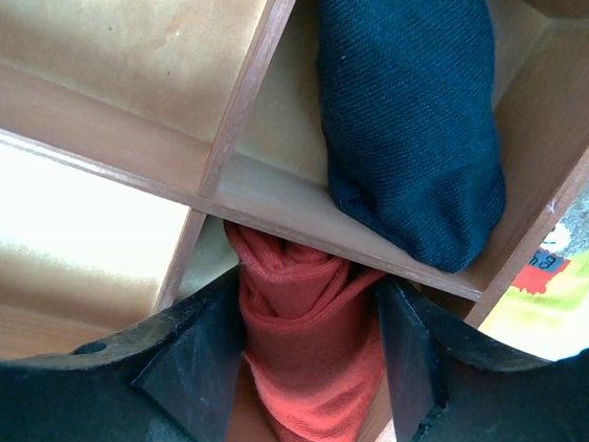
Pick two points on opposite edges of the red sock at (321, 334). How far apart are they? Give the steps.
Physical span ≈ 4.2 cm
Edges: (246, 346), (377, 326)
Span in the image = √((377 - 246)² + (346 - 326)²) = 133 px
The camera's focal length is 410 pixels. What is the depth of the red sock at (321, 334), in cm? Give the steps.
Depth = focal length · physical span / span in the image = 410 · 4.2 / 133 = 12.9 cm
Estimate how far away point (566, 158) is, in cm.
11.1
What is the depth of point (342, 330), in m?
0.12
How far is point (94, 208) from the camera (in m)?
0.13
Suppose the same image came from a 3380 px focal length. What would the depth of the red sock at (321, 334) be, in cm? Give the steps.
Depth = focal length · physical span / span in the image = 3380 · 4.2 / 133 = 106.7 cm
